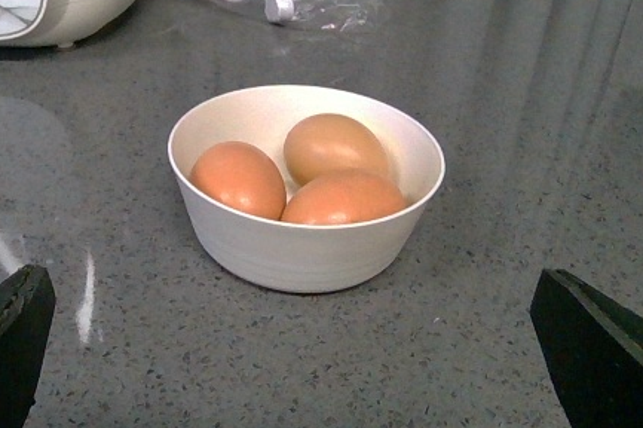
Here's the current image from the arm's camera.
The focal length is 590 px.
fingertip-to-egg at column 235, row 173 distance (cm) = 15.0
tool tip to the bowl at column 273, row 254 (cm) = 12.7
